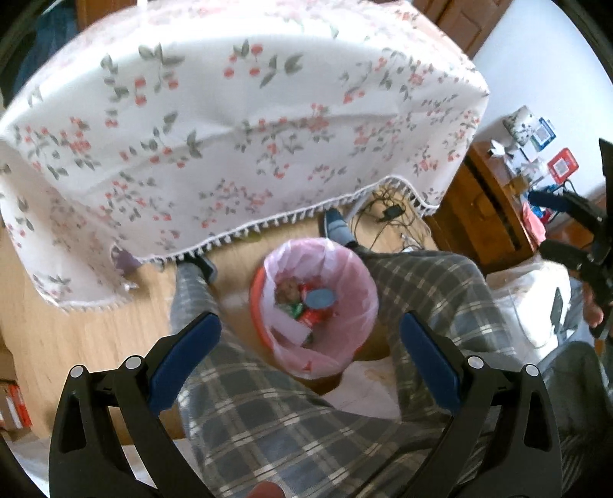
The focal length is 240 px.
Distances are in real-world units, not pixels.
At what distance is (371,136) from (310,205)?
21.3 cm

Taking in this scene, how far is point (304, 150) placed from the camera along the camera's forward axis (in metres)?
0.33

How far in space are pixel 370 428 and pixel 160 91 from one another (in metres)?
0.45

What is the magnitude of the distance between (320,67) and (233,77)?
0.304 feet

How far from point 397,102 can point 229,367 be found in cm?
42.3

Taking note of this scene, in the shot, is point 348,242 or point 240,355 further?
point 348,242

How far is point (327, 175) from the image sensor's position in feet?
1.37

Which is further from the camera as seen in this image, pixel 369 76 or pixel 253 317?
pixel 253 317

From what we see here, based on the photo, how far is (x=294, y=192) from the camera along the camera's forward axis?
1.428ft

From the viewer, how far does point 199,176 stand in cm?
29.7

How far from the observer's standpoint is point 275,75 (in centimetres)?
19.3

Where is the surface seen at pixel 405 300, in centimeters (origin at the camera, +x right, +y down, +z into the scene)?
(21.8, 10.7, 46.7)

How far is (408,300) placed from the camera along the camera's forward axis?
1.491 feet

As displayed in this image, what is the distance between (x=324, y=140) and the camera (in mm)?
322

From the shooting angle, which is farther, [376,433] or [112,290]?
[112,290]

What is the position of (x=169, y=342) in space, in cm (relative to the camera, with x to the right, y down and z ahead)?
(-5.4, 3.6, 7.8)

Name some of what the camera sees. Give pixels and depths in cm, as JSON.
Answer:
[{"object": "pink plastic bag", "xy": [318, 307], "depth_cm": 70.6}, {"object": "floral tablecloth", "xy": [238, 126], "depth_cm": 24.3}]

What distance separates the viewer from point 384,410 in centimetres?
29.6
